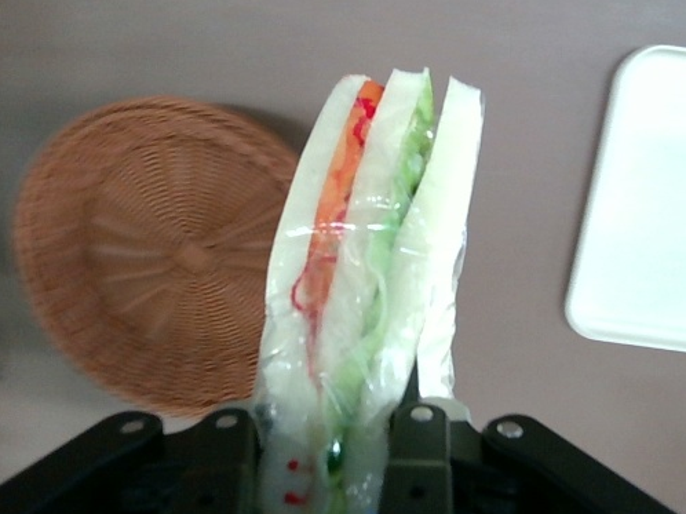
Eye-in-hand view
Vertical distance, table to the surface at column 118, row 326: 1.5 cm.
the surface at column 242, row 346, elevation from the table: 1.6 cm.
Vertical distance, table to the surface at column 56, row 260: 3.3 cm.
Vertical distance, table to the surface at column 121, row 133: 3.6 cm.
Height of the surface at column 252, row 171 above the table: 1.7 cm.
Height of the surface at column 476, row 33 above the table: 0.0 cm.
